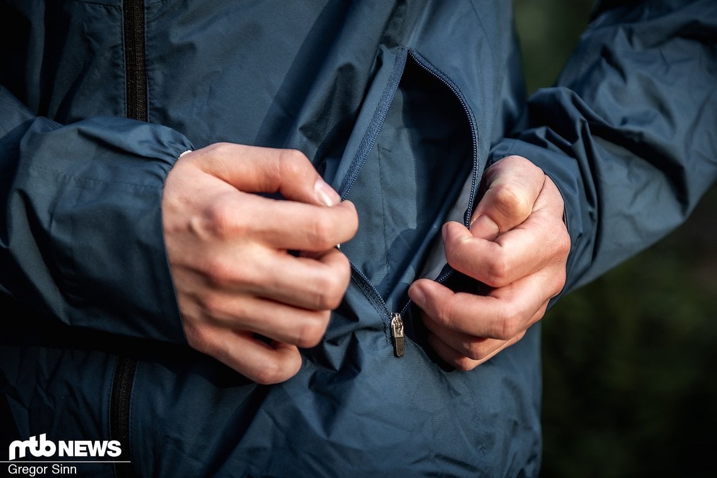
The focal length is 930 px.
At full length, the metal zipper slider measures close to 20 mm.
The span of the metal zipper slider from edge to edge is 6 mm.
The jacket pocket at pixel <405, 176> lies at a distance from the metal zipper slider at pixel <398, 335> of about 77 mm.
